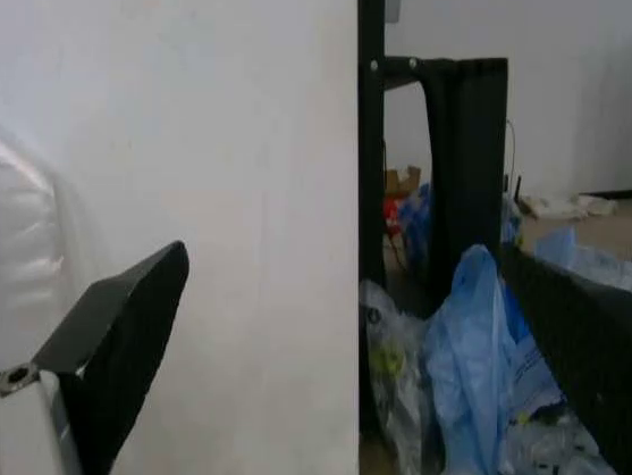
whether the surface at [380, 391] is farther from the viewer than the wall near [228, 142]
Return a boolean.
true
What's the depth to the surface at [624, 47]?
218.2 cm
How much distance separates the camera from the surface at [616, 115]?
225.7 cm
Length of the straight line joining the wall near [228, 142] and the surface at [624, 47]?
269.4 cm
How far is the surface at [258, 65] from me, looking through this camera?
39.7 cm
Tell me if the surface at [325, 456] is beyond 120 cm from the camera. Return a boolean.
false
